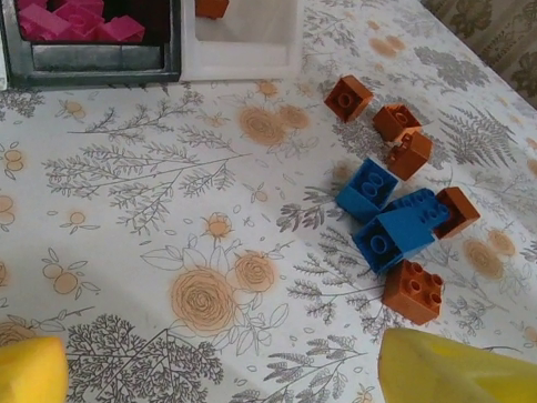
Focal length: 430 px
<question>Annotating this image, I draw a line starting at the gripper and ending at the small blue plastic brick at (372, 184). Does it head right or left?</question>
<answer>right</answer>
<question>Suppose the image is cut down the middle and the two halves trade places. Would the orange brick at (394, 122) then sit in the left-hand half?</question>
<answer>yes</answer>
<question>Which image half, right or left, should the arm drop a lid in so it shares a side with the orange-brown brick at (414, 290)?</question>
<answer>right</answer>
